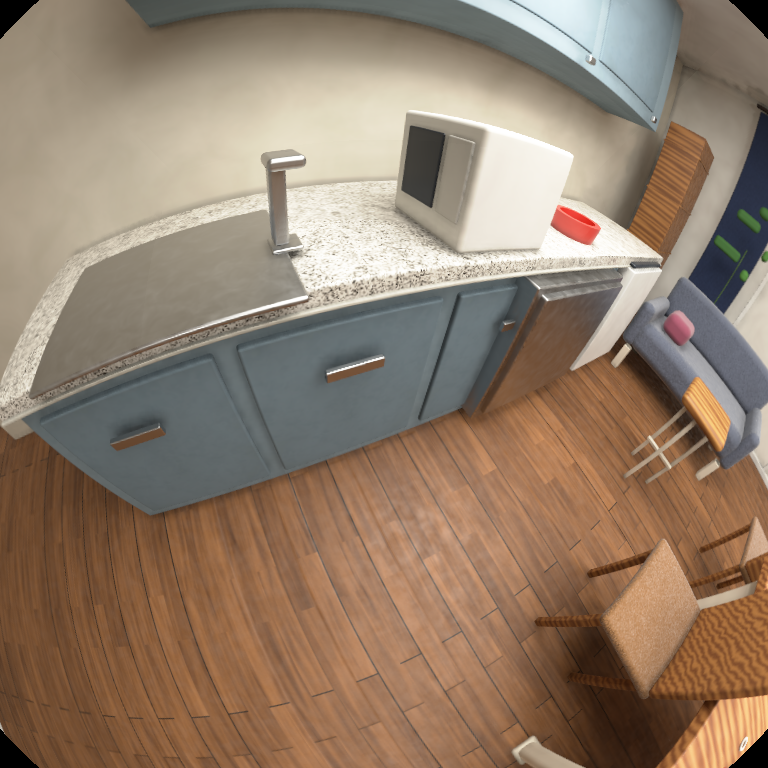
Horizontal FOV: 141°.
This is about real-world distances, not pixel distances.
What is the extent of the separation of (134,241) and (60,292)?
1.064ft

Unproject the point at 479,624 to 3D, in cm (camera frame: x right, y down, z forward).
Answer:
(37.6, 94.8, 93.0)

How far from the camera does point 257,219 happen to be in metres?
0.805

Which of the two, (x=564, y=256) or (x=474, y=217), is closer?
(x=474, y=217)

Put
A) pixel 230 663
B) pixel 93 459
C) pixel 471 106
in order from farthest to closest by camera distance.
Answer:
pixel 471 106 > pixel 230 663 > pixel 93 459

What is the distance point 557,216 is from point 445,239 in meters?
0.721

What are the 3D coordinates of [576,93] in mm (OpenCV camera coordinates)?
(1216, -1836, 1066)

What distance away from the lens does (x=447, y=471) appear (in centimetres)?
135.9

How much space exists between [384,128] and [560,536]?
6.621 feet

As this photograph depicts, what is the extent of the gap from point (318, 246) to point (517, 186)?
55.3cm

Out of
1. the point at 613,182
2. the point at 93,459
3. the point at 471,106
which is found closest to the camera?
the point at 93,459

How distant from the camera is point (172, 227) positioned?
0.823 meters

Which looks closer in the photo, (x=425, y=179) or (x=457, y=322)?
(x=425, y=179)

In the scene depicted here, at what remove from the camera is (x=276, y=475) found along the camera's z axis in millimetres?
1242

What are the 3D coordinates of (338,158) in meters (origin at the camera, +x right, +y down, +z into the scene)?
(-0.197, -0.975, 1.090)

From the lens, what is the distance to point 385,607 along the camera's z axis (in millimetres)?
967

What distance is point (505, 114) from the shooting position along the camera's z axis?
3.728 ft

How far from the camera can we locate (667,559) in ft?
2.125

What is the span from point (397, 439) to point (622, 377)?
6.099 feet

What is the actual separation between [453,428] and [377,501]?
532 mm

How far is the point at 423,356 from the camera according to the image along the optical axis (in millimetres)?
1025

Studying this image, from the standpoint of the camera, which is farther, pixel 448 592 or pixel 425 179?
pixel 448 592

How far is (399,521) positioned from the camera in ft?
3.927
